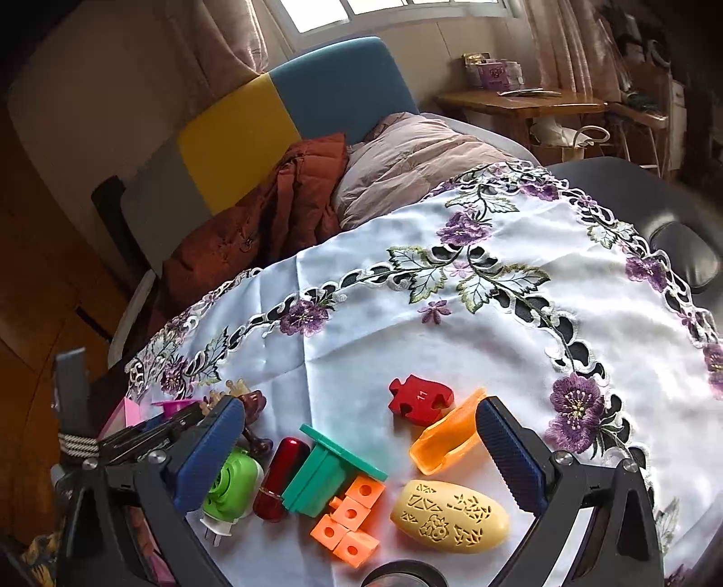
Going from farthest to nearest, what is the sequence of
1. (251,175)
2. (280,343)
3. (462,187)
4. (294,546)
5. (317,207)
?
1. (251,175)
2. (317,207)
3. (462,187)
4. (280,343)
5. (294,546)

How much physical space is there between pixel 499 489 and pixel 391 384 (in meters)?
0.115

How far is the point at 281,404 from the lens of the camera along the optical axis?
0.243 m

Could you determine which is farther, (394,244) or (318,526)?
(394,244)

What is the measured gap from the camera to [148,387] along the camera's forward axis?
344 mm

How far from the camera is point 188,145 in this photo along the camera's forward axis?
0.658 metres

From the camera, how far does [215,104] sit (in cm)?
61.5

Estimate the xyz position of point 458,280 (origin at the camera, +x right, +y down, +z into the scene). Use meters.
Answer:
(0.097, -0.035, 0.260)

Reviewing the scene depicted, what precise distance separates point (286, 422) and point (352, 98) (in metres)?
0.858

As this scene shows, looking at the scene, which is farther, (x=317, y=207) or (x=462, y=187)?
(x=317, y=207)

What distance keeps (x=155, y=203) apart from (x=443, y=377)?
3.491 feet

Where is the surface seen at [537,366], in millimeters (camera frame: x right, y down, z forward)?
(136, 39, 180)

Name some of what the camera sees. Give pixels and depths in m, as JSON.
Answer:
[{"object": "glossy red cylinder", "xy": [282, 477], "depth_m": 0.176}]

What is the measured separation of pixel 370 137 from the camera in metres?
0.700

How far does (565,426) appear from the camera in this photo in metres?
0.143

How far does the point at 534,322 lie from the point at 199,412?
319 millimetres

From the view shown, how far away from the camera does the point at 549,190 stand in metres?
0.291

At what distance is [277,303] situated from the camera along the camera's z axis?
34.1 cm
